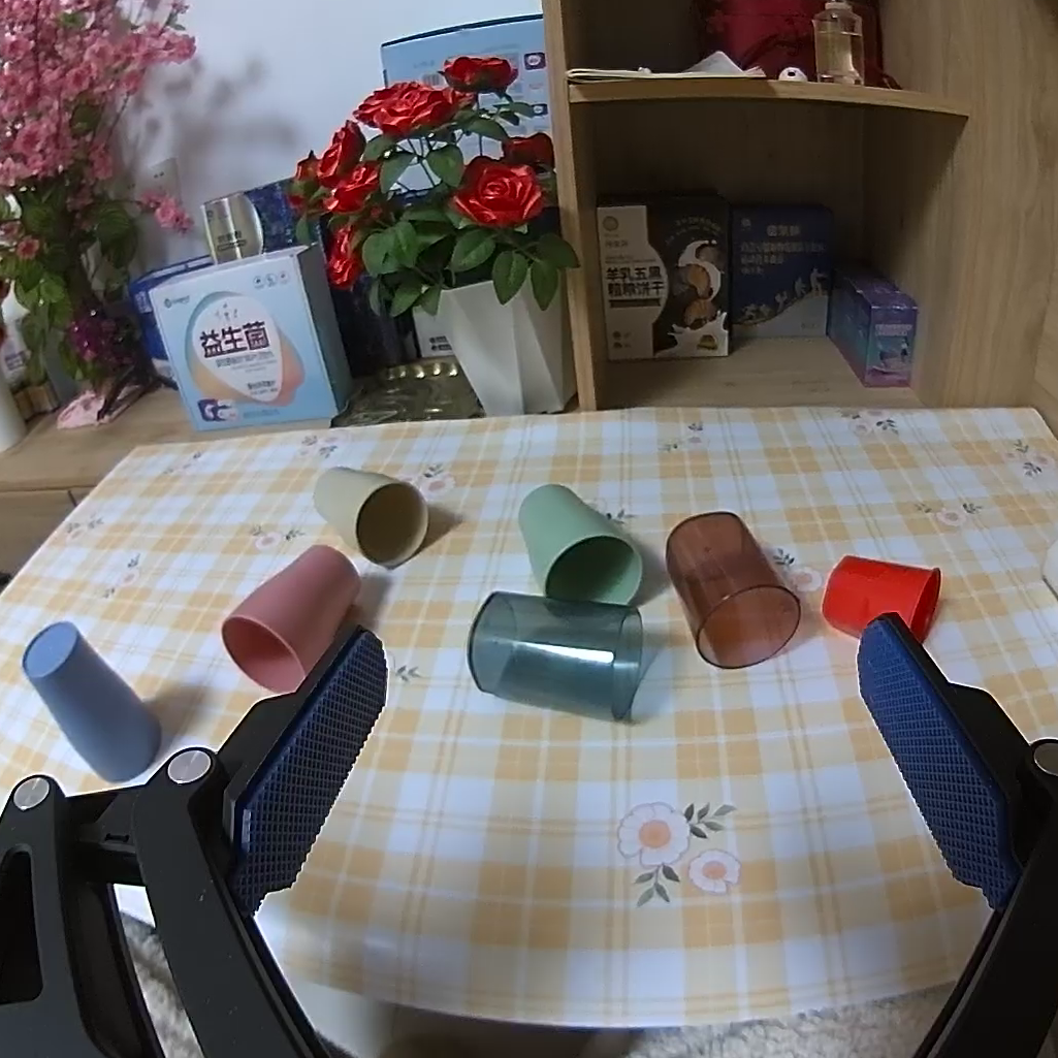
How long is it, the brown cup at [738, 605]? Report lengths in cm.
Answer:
10.5 centimetres
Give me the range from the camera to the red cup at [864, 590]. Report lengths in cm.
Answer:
38.0 centimetres
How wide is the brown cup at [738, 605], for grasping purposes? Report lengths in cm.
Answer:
6.1 centimetres
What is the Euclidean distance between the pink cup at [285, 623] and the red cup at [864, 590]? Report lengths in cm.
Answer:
37.2 centimetres
